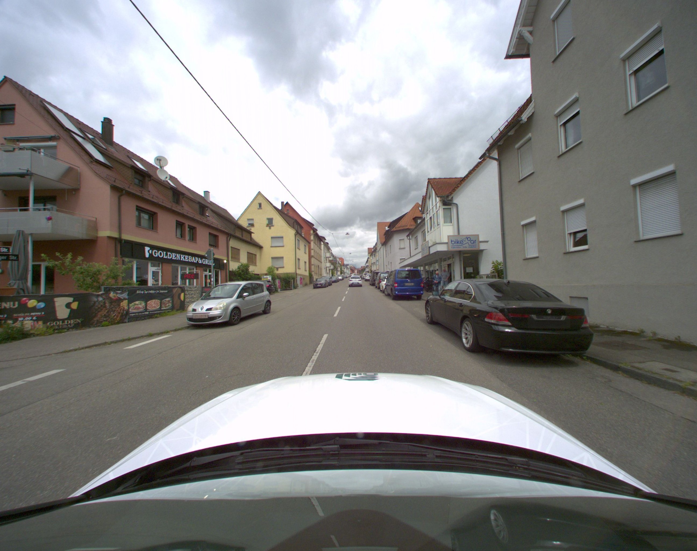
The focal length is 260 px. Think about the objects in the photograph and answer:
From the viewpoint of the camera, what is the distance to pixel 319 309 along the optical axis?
12090 mm

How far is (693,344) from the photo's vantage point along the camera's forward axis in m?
4.63

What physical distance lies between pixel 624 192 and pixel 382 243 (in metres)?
53.7

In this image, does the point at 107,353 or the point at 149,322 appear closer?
the point at 107,353

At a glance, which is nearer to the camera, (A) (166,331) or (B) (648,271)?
(B) (648,271)

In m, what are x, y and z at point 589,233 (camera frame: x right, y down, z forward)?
(6.41, -1.08, 7.07)

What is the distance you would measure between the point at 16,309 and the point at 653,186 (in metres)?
17.1

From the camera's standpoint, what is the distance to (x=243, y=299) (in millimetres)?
10025

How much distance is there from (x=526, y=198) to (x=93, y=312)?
1606 cm

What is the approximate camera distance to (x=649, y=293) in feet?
18.6

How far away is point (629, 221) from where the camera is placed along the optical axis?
19.9 ft

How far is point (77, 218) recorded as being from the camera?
14.1 m

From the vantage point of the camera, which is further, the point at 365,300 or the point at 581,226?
the point at 365,300

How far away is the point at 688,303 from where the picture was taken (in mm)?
5022

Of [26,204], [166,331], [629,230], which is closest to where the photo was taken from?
[629,230]

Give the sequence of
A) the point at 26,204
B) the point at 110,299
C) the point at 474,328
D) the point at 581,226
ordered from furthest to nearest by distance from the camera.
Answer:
the point at 26,204
the point at 110,299
the point at 581,226
the point at 474,328

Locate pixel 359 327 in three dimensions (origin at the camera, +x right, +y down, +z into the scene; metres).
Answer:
(0.17, 1.49, 7.43)

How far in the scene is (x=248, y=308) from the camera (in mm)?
10380

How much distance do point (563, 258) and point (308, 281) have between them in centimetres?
4008

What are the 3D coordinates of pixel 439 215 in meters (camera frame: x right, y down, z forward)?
(5.77, -3.88, 17.42)

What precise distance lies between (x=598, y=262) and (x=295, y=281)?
32811 millimetres

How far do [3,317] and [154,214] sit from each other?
11.5 m

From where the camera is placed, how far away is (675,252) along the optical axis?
5225mm
